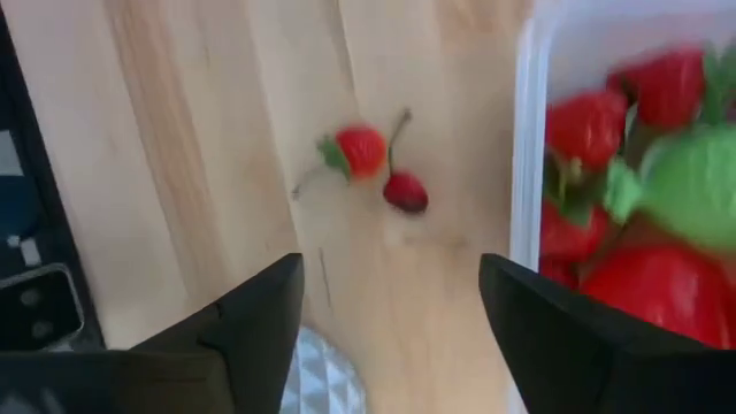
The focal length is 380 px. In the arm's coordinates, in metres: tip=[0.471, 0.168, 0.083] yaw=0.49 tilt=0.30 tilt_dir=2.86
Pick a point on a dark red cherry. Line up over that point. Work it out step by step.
Dark red cherry: pixel (405, 191)
Going straight down, the gripper lands at: (424, 218)
Gap right in the picture: about -0.008 m
Gap up in the picture: about 0.015 m
Picture right, in the arm's axes = (cos(yaw), sin(yaw)) = (cos(0.49), sin(0.49)) = (0.882, 0.471)
Picture up, in the arm's axes = (-sin(yaw), cos(yaw)) = (-0.471, 0.882)
Move = gap right * picture right + gap up * picture up = -0.008 * (0.882, 0.471) + 0.015 * (-0.471, 0.882) = (-0.014, 0.009) m
Goal = tip + move = (0.471, 0.168) + (-0.014, 0.009) = (0.457, 0.177) m
Length of the move = sqrt((-0.014)^2 + 0.009^2) = 0.017 m
Lined up already (within 0.02 m)? 0.017 < 0.02, so yes
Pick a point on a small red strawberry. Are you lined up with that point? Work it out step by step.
Small red strawberry: pixel (359, 150)
Going straight down, the gripper lands at: (424, 218)
Gap right in the picture: about -0.030 m
Gap up in the picture: about 0.034 m
Picture right, in the arm's axes = (cos(yaw), sin(yaw)) = (cos(0.49), sin(0.49)) = (0.882, 0.471)
Picture up, in the arm's axes = (-sin(yaw), cos(yaw)) = (-0.471, 0.882)
Move = gap right * picture right + gap up * picture up = -0.030 * (0.882, 0.471) + 0.034 * (-0.471, 0.882) = (-0.042, 0.016) m
Goal = tip + move = (0.471, 0.168) + (-0.042, 0.016) = (0.429, 0.184) m
Length of the move = sqrt((-0.042)^2 + 0.016^2) = 0.045 m
Lined up (within 0.02 m)? 0.045 >= 0.02, so no
